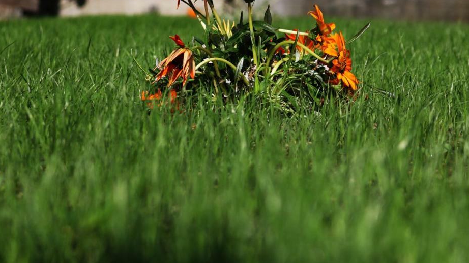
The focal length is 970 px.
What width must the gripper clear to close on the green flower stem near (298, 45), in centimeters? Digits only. 0.3
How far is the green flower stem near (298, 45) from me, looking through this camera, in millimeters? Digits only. 1001
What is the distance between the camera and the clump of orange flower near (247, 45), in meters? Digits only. 1.025
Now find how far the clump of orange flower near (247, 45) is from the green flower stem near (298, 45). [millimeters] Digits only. 59
